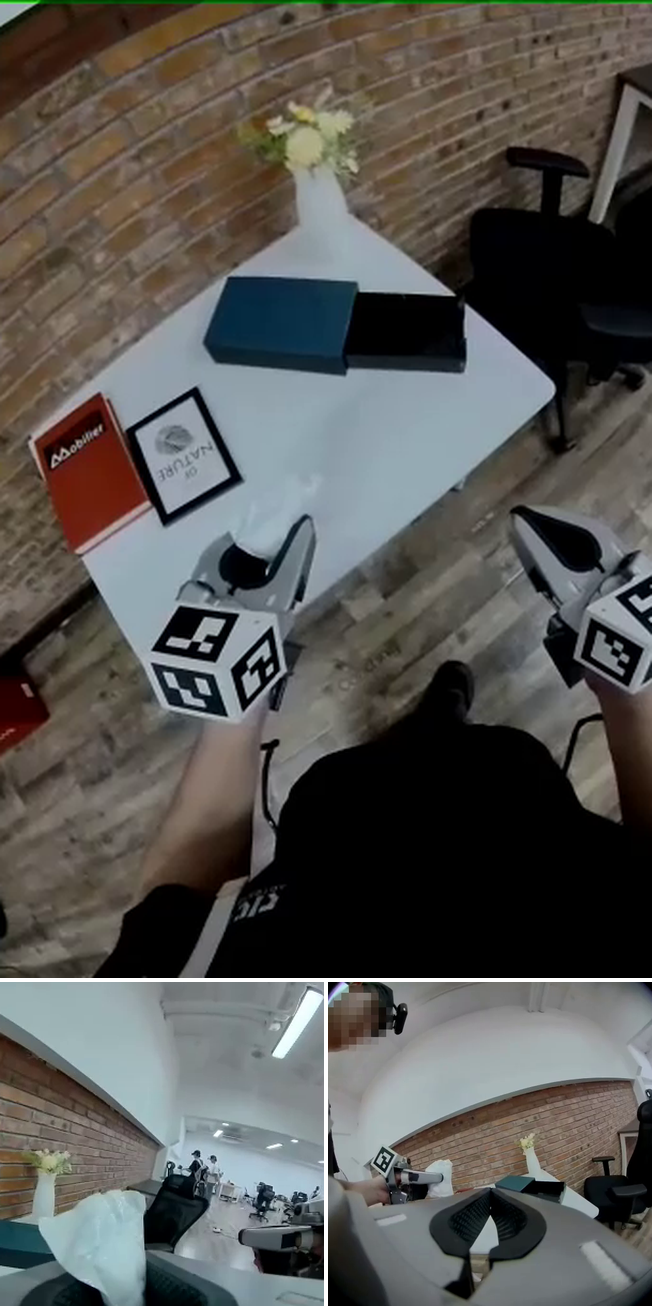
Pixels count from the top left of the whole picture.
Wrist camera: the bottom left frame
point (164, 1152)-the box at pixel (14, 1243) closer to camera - The box at pixel (14, 1243).
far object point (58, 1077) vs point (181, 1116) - Point (181, 1116).
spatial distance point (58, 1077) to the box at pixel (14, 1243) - 0.71 m.
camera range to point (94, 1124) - 1.00 m.
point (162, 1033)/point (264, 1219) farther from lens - Point (264, 1219).
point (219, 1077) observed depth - 3.16 m.
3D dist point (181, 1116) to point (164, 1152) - 0.76 m.
